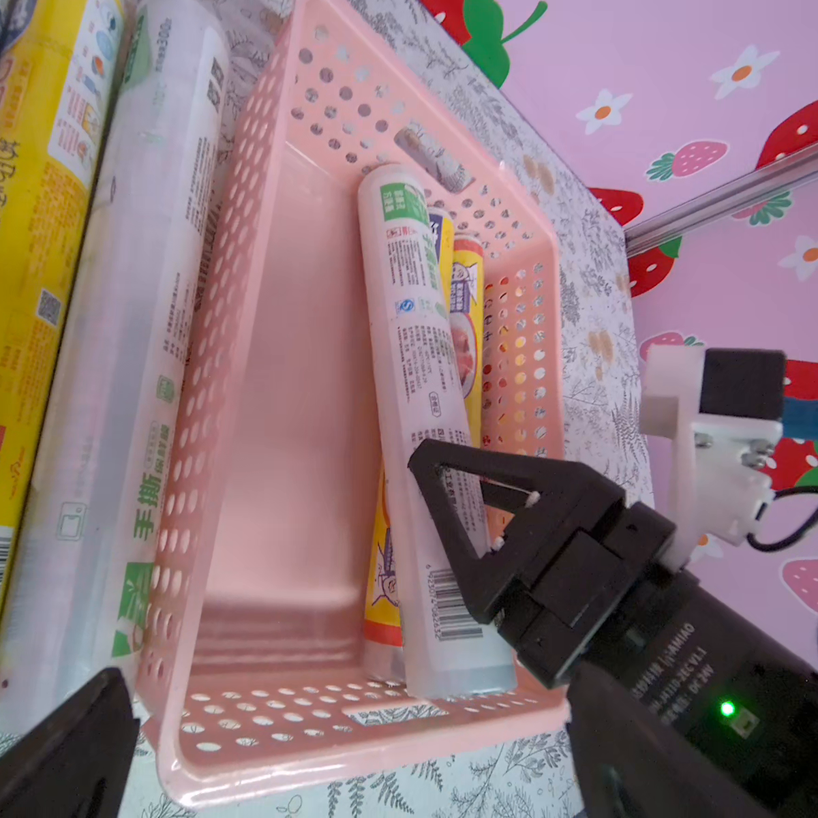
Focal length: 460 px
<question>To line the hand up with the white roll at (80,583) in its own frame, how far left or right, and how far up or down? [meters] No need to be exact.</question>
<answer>left by 0.10 m; down by 0.03 m</answer>
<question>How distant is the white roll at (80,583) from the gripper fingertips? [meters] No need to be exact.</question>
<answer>approx. 0.12 m</answer>
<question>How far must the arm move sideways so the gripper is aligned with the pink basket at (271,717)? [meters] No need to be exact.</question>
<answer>left by 0.04 m</answer>
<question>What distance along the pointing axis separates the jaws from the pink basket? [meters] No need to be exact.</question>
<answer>approx. 0.06 m</answer>
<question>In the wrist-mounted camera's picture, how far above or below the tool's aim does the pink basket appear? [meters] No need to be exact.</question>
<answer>down by 0.10 m</answer>
